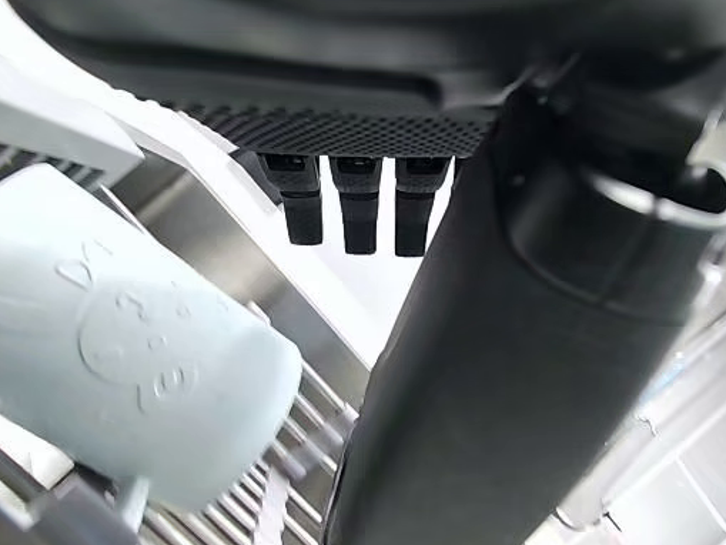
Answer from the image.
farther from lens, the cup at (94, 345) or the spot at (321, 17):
the cup at (94, 345)
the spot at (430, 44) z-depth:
4cm
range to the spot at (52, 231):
14cm
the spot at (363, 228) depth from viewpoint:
16cm
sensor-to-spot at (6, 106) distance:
16cm
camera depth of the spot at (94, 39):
5cm
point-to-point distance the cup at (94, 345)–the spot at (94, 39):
11cm
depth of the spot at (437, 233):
6cm
